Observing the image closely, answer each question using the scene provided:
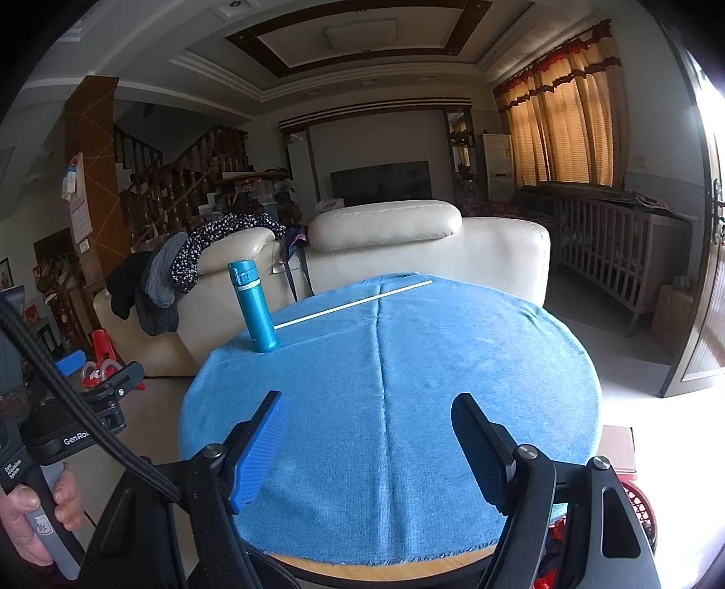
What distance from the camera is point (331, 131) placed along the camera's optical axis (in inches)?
150.61

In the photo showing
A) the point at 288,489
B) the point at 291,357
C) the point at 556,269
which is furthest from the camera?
the point at 556,269

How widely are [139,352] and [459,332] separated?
5.903 ft

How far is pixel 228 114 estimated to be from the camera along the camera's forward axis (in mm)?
3054

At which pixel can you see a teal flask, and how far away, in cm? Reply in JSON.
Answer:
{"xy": [258, 313], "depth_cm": 57.7}

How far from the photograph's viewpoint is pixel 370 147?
3934 millimetres

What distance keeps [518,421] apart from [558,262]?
2502mm

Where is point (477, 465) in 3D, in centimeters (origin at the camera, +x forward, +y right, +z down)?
(8.5, 4.0, 5.2)

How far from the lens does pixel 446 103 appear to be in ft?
11.106

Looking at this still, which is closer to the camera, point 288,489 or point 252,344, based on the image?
point 288,489

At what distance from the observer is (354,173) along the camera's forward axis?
13.430 feet

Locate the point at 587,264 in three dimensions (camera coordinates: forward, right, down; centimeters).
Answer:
(168.6, 176.8, -44.7)

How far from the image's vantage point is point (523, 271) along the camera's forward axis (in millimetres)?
839

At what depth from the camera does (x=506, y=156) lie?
11.217 ft

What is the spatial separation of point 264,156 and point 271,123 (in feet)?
2.035

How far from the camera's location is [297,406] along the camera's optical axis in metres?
0.442

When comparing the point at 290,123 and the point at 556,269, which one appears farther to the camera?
the point at 290,123

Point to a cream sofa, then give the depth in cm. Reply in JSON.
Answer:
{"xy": [407, 245], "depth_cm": 87.1}

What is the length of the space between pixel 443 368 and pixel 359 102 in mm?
4740

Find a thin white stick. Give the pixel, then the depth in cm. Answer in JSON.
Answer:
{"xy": [358, 302], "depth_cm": 78.2}

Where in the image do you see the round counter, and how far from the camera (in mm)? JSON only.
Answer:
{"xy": [521, 363], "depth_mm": 449}
